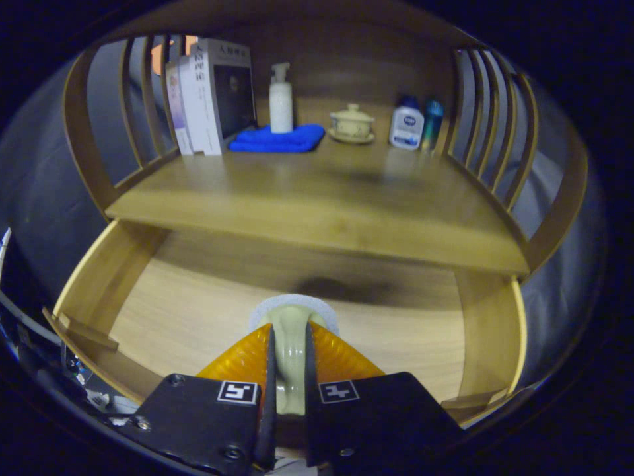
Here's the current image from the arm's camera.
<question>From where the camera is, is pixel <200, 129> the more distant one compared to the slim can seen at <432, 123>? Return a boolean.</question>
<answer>False</answer>
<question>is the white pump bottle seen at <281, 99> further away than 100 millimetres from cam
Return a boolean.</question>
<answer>True</answer>
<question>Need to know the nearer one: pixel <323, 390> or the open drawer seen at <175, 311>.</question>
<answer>The nearer one is pixel <323, 390>.</answer>
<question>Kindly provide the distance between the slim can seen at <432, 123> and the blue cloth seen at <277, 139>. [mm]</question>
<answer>Roughly 313 millimetres.</answer>
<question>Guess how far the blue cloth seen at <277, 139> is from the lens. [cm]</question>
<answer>The camera is 29.7 centimetres from the blue cloth seen at <277, 139>.</answer>
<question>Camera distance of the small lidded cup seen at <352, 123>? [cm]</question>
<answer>I'd say 31.0 centimetres.</answer>
